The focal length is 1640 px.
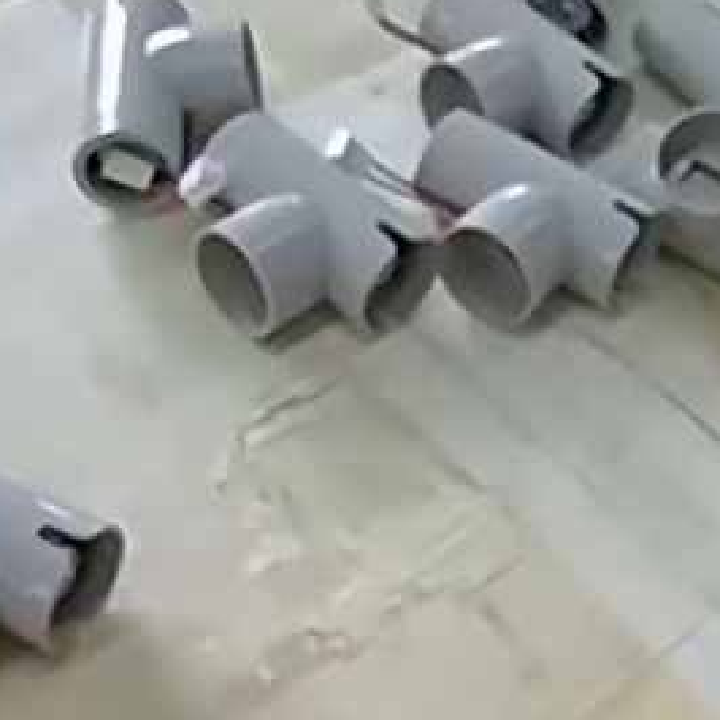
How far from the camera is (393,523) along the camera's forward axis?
45.0 cm

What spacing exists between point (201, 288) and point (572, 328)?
0.11m

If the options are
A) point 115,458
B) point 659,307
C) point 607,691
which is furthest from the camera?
point 659,307

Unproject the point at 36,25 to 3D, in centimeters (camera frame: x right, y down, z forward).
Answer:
(-11.1, -11.5, 58.7)

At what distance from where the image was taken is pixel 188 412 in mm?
474

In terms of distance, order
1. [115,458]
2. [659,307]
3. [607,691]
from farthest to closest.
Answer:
1. [659,307]
2. [115,458]
3. [607,691]

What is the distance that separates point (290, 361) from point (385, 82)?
0.452 ft

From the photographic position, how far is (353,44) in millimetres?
593

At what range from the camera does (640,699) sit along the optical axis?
0.42 meters

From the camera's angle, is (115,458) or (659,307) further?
(659,307)

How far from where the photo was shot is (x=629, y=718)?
1.352ft

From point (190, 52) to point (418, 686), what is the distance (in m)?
0.22

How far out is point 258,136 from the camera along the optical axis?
50.8 centimetres

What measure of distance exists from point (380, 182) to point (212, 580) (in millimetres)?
143

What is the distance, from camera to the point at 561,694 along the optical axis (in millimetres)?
416

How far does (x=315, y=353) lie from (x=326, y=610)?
0.09 m

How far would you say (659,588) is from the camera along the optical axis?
437mm

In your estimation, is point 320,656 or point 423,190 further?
point 423,190

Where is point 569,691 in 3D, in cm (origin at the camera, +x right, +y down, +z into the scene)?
(5.4, 8.6, 41.7)

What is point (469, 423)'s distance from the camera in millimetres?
474

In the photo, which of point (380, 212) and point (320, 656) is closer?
point (320, 656)

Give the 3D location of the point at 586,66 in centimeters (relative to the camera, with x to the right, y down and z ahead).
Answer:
(7.5, -9.7, 54.2)

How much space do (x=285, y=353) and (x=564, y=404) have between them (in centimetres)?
8.4
